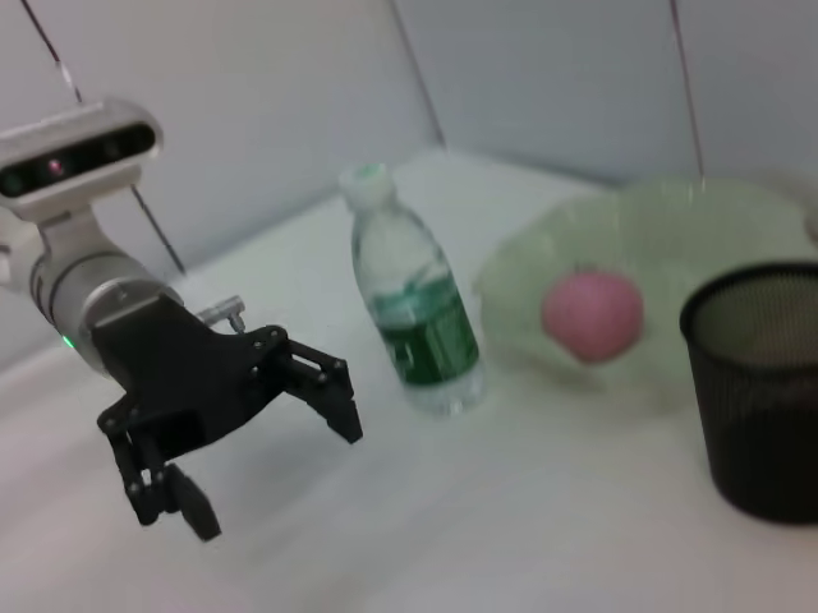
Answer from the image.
(1) Does the bottle at pixel (416, 308) have a width larger than 4cm?
Solution: Yes.
(2) I'd like the distance from the camera to the pen holder at pixel (761, 383).
Solution: Approximately 33.0cm.
